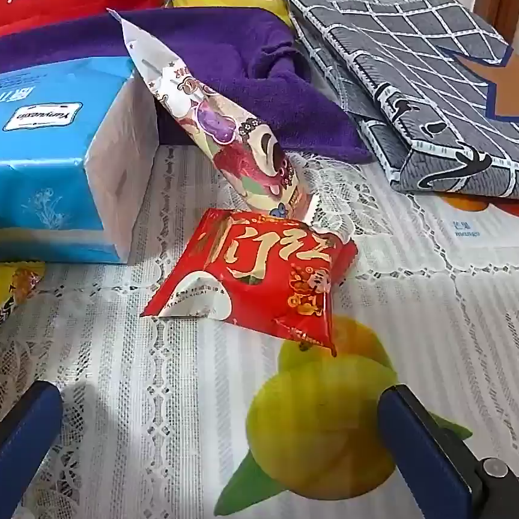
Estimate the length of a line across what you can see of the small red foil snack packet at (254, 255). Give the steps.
Actual span: about 3.9 cm
Opposite edges: (241, 326), (262, 214)
Span in pixels = sqrt((262 - 241)^2 + (326 - 214)^2) = 114 px
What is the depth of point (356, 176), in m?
0.178
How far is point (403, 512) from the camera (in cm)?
8.5
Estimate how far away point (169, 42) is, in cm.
29.2
